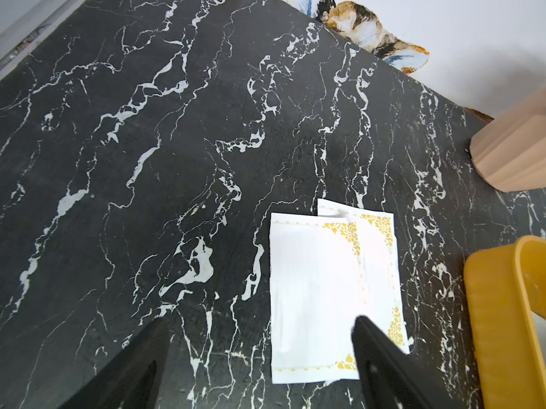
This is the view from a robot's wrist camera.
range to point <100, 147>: 21.1 centimeters.
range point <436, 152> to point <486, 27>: 19.0 centimeters.
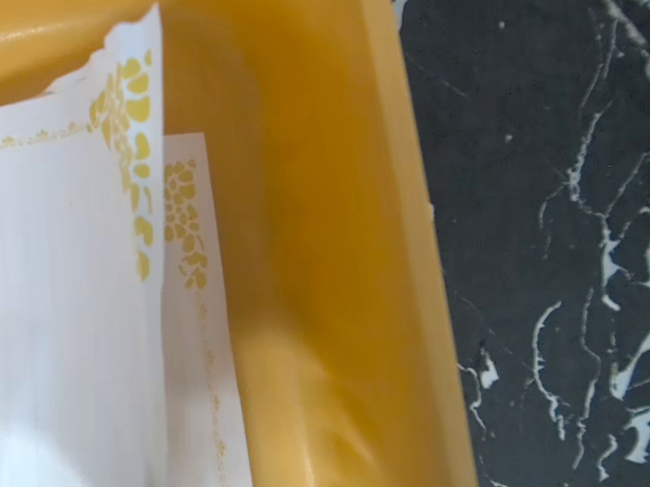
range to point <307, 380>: 15.8 centimeters.
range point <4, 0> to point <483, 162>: 15.4 centimeters.
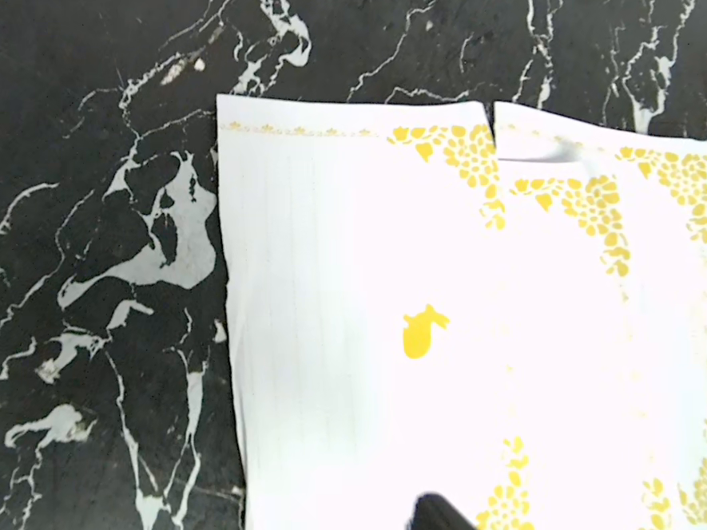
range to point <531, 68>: 23.7 centimeters.
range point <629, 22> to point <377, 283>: 17.4 centimeters.
